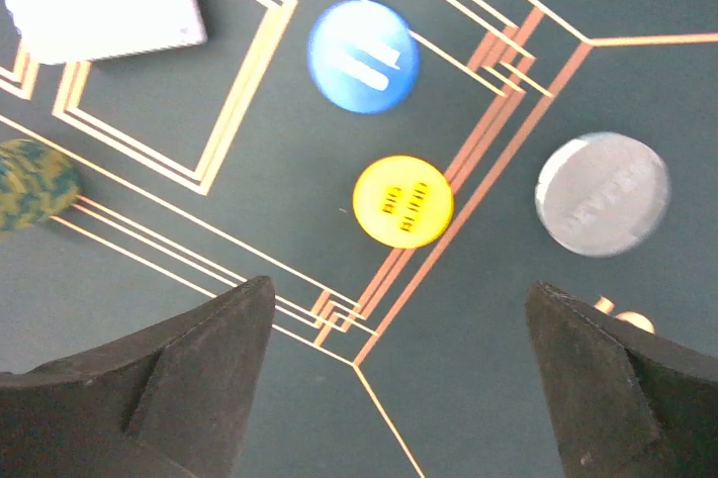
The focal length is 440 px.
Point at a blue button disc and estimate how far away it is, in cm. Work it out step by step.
Pixel: (364, 54)
Edge pixels: (307, 57), (418, 57)
Apparent size = 418 - 307 = 111 px
Physical size: about 5.0 cm
Depth = focal length * physical size / apparent size = 440 * 5.0 / 111 = 19.8 cm
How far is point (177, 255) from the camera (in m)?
0.24
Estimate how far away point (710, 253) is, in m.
0.24
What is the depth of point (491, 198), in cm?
22.9
